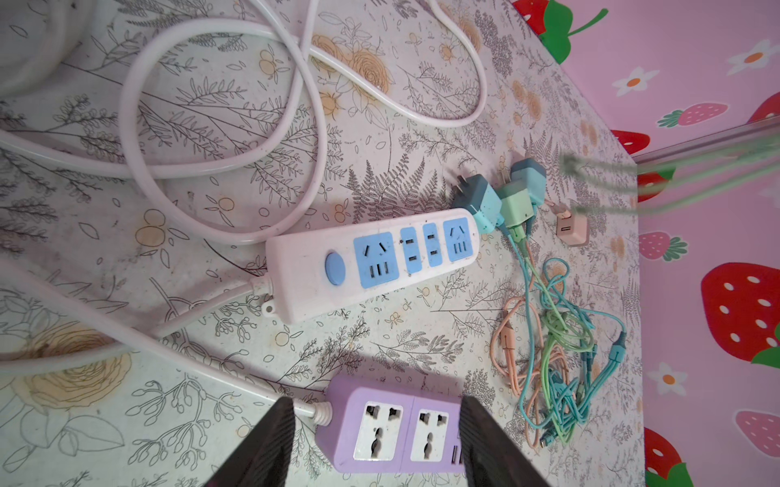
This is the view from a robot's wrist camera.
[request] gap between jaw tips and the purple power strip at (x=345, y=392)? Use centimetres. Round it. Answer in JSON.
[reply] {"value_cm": 9}
